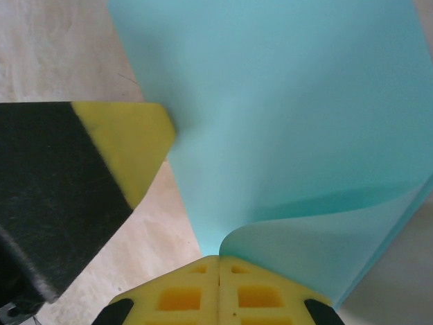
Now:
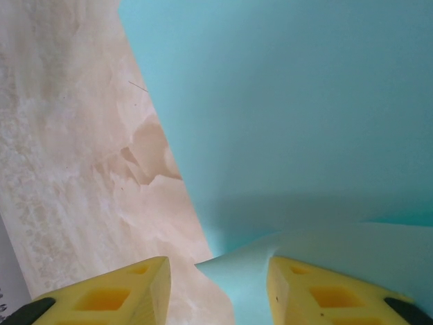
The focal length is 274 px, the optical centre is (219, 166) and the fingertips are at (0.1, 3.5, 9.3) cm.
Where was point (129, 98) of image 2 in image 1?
[118, 88]
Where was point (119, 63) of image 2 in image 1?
[108, 55]
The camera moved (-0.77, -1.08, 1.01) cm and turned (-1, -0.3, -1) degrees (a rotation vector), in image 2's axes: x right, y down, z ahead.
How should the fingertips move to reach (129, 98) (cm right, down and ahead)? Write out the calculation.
Same point in image 1: (118, 88)
Lens distortion: small
With the camera's turn undone = (118, 88) rotated by (1, 0.3, 1) degrees = (121, 81)
Shift in y = 81 - 98 = -17 px
Pixels from centre = 81 - 166 = -85 px
Depth = (focal length * move down - pixels from centre * move ahead) / shift = (274 * (-1.08) - (-85) * 1.01) / (-17) = (-295.92 - (-85.85)) / (-17) = -210.07 / (-17) = 12.4 cm
Right of the camera = (x - centre x) * depth / focal length = (129 - 219) * 12.4 / 274 = -4.1 cm
Down from the camera = (y - centre y) * depth / focal length = (98 - 166) * 12.4 / 274 = -3.1 cm
Offset = (right, down, depth) - fingertips = (-4.1, -3.1, 12.4) - (0.1, 3.5, 9.3) = (-4.2, -6.6, 3.1) cm
If I closed now, would that point be between the fingertips? no
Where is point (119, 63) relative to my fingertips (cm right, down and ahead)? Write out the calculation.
Same point in image 1: (108, 55)
Lens distortion: small
With the camera's turn undone = (108, 55) rotated by (1, 0.3, 1) degrees = (111, 48)
Shift in y = 48 - 63 = -15 px
Pixels from centre = 48 - 166 = -118 px
Depth = (focal length * move down - pixels from centre * move ahead) / shift = (274 * (-1.08) - (-118) * 1.01) / (-15) = (-295.92 - (-119.18)) / (-15) = -176.74 / (-15) = 11.8 cm
Right of the camera = (x - centre x) * depth / focal length = (119 - 219) * 11.8 / 274 = -4.3 cm
Down from the camera = (y - centre y) * depth / focal length = (63 - 166) * 11.8 / 274 = -4.4 cm
Offset = (right, down, depth) - fingertips = (-4.3, -4.4, 11.8) - (0.1, 3.5, 9.3) = (-4.4, -7.9, 2.5) cm
If I closed now, would that point be between the fingertips? no
